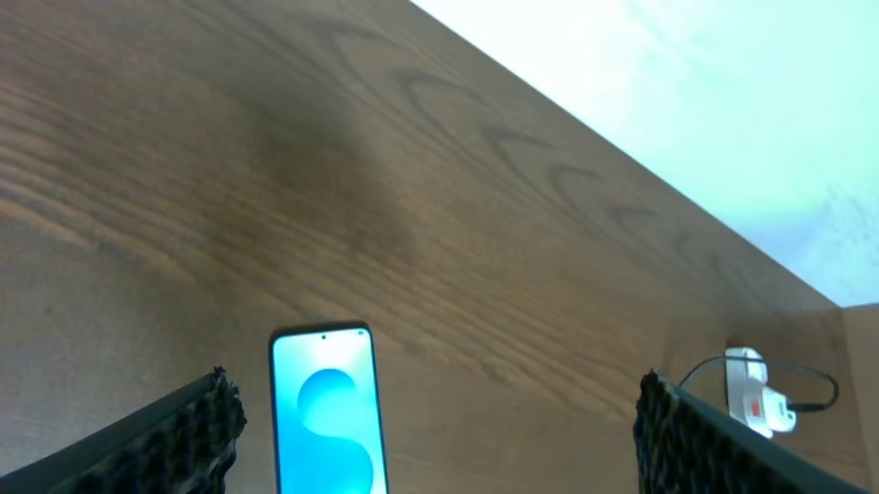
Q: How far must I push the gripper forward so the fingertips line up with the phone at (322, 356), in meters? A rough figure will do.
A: Approx. 0.18 m.
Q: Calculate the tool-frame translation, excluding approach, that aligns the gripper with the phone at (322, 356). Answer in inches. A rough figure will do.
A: It's 3 in left and 5 in down.
